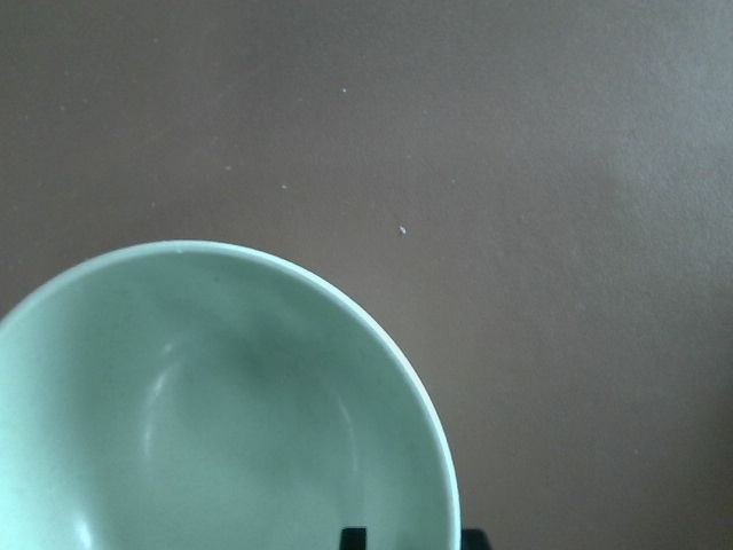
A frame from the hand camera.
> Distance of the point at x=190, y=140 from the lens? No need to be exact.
~19 centimetres.
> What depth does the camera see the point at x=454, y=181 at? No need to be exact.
~18 centimetres.
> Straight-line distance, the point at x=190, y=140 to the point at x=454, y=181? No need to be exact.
~10 centimetres.
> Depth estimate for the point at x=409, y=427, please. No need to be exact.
~17 centimetres.
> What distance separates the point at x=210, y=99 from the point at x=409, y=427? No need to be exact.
~13 centimetres.
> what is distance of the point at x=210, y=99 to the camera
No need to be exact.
~19 centimetres.
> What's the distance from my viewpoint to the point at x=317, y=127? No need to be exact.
~19 centimetres.
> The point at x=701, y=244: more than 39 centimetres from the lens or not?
Nope.
